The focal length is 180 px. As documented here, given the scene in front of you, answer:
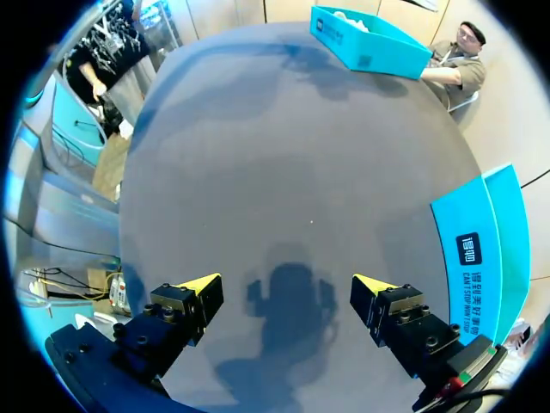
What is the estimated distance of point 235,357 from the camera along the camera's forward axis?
8.47 inches

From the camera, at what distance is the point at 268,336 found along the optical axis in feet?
0.744

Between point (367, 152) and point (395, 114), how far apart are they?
0.549 feet

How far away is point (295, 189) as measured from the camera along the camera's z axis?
284 mm

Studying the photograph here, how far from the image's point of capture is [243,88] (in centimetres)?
35.2

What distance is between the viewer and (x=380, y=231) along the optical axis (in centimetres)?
26.5

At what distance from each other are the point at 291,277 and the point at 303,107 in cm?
32.3

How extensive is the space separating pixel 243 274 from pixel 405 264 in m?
0.264

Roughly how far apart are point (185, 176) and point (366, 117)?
0.386 meters

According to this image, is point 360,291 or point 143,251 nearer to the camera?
point 360,291

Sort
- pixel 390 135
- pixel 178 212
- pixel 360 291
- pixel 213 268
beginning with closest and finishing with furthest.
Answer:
pixel 360 291, pixel 213 268, pixel 178 212, pixel 390 135

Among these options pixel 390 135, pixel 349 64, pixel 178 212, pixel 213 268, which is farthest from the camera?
pixel 349 64

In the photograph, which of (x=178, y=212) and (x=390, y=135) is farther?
(x=390, y=135)

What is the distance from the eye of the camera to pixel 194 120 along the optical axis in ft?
1.078

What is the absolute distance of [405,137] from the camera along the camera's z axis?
314 millimetres

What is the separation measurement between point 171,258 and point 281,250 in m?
0.191

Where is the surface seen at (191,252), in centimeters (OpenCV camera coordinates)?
(-15.6, 6.6, 25.9)

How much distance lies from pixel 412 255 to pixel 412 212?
77mm

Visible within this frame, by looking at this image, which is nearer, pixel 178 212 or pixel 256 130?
pixel 178 212

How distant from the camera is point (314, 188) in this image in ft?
0.933

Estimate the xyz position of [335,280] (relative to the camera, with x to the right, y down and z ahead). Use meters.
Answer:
(0.072, 0.101, 0.248)

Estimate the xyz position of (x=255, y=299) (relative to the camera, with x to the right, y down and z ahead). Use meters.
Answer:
(-0.047, 0.130, 0.242)

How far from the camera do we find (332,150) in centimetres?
30.2
